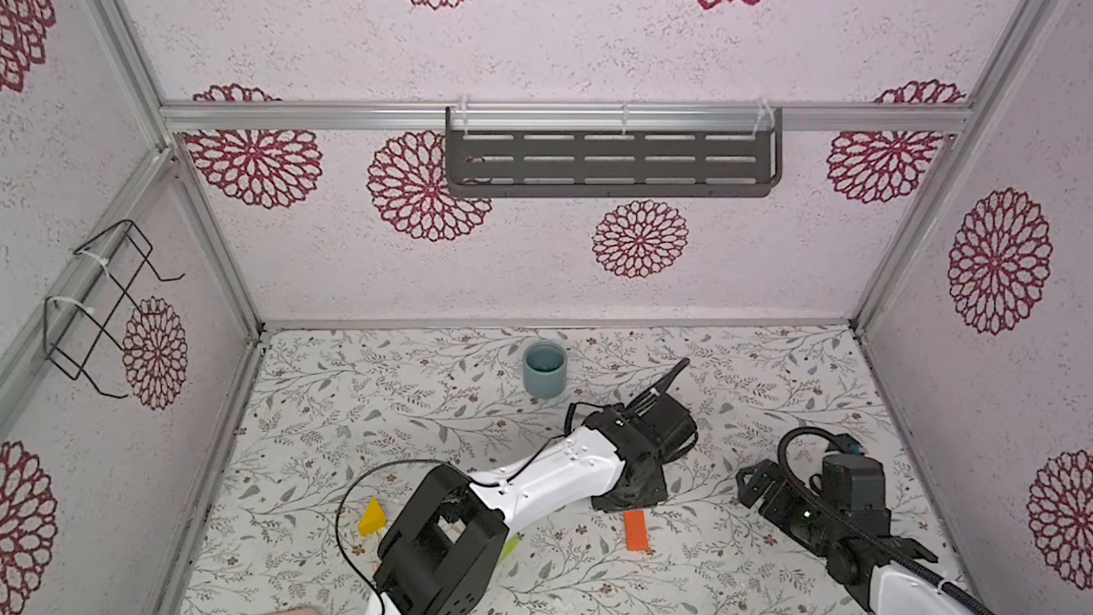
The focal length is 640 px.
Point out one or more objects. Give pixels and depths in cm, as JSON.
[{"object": "teal cup", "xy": [543, 366], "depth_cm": 111.1}]
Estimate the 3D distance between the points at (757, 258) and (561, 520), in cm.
60.8
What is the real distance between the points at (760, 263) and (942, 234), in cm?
28.7
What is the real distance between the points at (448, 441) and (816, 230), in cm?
73.8
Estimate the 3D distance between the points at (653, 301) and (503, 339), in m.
0.304
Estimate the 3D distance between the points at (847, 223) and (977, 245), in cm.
20.4
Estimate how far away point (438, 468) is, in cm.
58.2
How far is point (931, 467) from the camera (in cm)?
109.5
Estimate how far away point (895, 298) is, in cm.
119.8
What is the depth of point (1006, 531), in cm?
91.7
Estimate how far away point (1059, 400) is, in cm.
82.9
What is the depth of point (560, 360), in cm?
109.7
